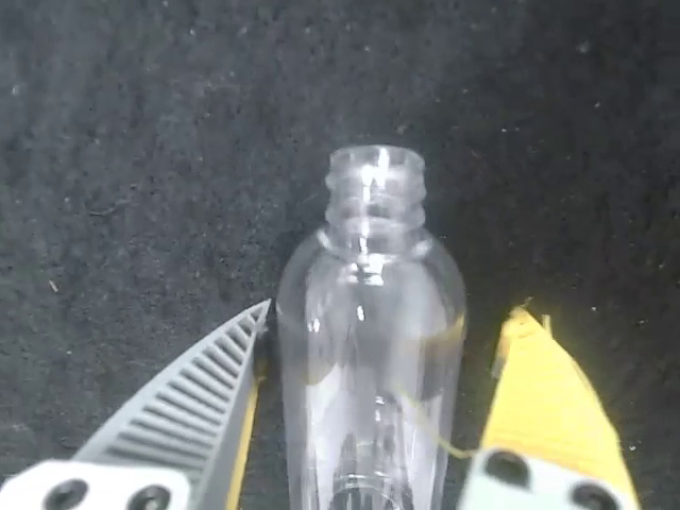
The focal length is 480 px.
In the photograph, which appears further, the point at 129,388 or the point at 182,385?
the point at 129,388

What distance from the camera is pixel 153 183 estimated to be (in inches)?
4.57

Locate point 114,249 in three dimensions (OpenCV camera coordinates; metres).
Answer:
(-0.054, 0.000, 0.121)

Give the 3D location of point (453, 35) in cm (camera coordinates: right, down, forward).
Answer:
(2.7, -4.7, 10.5)

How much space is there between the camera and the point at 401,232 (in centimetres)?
10.5

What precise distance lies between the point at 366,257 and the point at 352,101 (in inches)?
1.41

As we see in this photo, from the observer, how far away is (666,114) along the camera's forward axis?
111 mm

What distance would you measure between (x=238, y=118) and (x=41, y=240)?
0.194 feet

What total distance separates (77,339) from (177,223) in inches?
1.81

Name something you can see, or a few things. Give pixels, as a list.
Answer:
- clear bottle (372,320)

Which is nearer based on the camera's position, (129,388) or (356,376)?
(356,376)

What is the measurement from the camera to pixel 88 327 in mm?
130

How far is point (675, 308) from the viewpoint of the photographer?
129 millimetres

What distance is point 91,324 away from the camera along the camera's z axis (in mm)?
130

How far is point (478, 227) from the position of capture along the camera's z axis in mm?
120

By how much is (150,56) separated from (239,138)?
0.03 meters

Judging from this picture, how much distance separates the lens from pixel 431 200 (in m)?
0.12
